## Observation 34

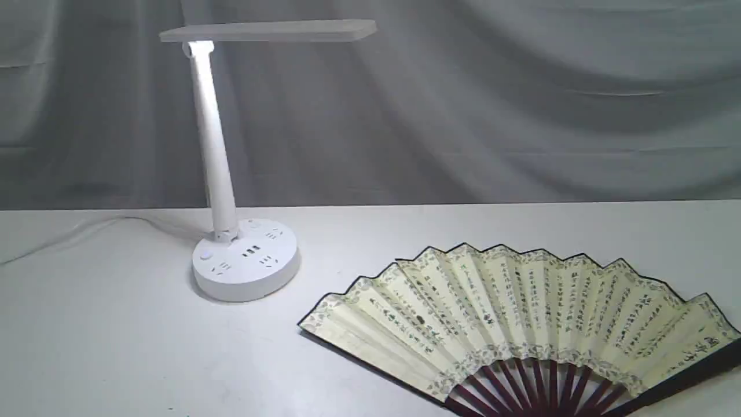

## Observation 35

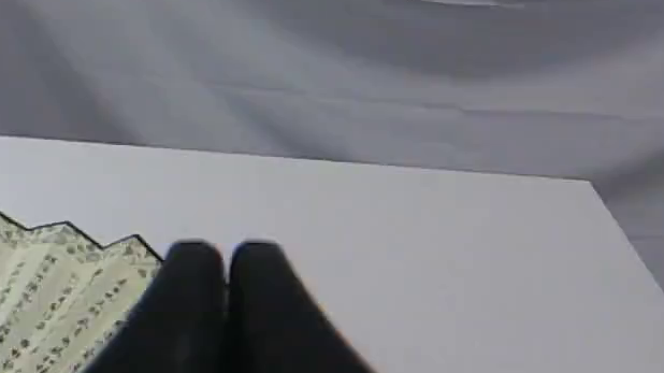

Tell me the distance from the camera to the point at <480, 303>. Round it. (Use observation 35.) Roughly 0.7 m
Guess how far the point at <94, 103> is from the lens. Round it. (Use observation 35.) Roughly 1.6 m
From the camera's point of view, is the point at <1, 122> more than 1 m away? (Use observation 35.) Yes
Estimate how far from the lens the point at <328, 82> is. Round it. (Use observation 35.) Roughly 1.7 m
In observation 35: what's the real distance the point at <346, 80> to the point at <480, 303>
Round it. Roughly 1.0 m
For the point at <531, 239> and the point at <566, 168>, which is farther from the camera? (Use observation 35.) The point at <566, 168>
